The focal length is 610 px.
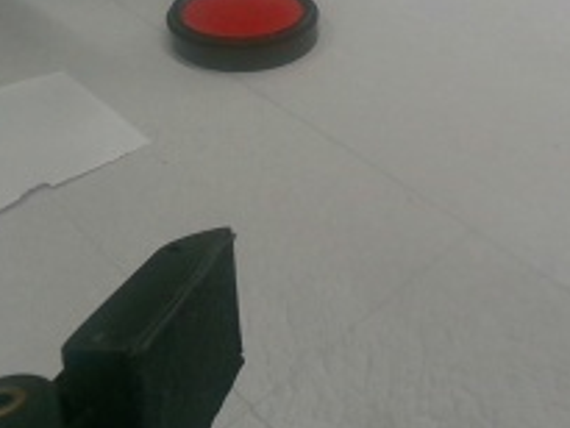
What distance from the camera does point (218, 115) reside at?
25.1 cm

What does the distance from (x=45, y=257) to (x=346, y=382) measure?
10.3cm

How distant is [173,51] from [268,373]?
17.7 cm

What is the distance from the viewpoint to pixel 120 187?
22.2 centimetres

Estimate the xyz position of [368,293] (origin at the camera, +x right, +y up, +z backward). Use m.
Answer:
(0.025, -0.024, -0.179)

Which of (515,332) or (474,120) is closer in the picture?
(515,332)

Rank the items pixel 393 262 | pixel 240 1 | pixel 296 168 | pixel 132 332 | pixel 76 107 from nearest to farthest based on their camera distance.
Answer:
1. pixel 132 332
2. pixel 393 262
3. pixel 296 168
4. pixel 76 107
5. pixel 240 1

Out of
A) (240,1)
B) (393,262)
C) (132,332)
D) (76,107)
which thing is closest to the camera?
(132,332)

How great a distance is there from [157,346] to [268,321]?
0.346ft

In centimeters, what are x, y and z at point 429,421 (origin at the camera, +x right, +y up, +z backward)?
(3.7, -5.2, -14.8)

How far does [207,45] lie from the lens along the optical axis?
0.890 ft

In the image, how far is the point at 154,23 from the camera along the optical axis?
31.0cm

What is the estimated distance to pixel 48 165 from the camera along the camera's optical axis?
233 millimetres

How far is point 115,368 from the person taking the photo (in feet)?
0.222

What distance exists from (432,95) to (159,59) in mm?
123

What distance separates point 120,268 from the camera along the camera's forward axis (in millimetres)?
195

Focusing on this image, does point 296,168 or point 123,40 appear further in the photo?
point 123,40

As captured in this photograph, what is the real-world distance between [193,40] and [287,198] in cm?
10.2

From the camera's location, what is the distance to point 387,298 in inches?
6.96

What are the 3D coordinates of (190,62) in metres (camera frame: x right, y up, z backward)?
(-0.040, 0.067, -0.281)

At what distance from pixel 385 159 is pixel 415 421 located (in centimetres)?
10.5

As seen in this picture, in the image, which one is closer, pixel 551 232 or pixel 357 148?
pixel 551 232

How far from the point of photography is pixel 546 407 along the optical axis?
14.7 cm
